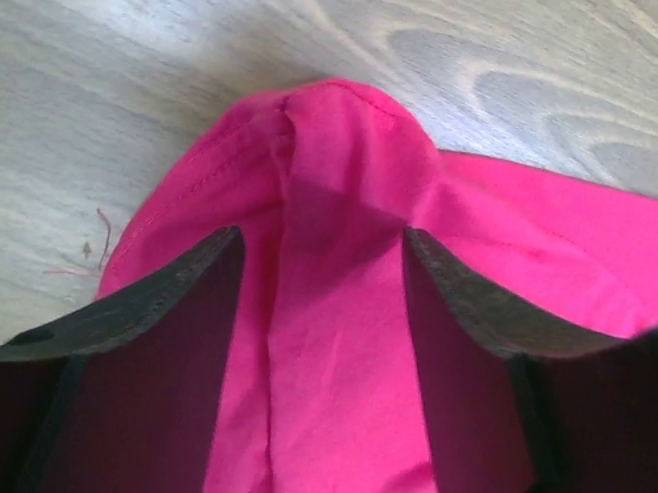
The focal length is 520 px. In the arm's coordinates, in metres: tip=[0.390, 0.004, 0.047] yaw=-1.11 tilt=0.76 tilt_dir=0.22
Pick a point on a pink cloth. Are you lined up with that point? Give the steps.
Pink cloth: pixel (325, 167)
Where the gripper would land, going straight down: (314, 226)
Error right in the picture ≈ 0.003 m
Error up in the picture ≈ 0.020 m
Picture right, in the arm's axes = (cos(yaw), sin(yaw)) = (cos(-1.11), sin(-1.11)) = (0.445, -0.896)
Picture up, in the arm's axes = (-sin(yaw), cos(yaw)) = (0.896, 0.445)
Move = error right × picture right + error up × picture up = 0.003 × (0.445, -0.896) + 0.020 × (0.896, 0.445) = (0.019, 0.006) m
Target = tip + move = (0.390, 0.004) + (0.019, 0.006) = (0.409, 0.010) m
Length of the move = √(0.019² + 0.006²) = 0.01992 m
Lined up (within 0.02 m)? 0.01992 < 0.02, so yes
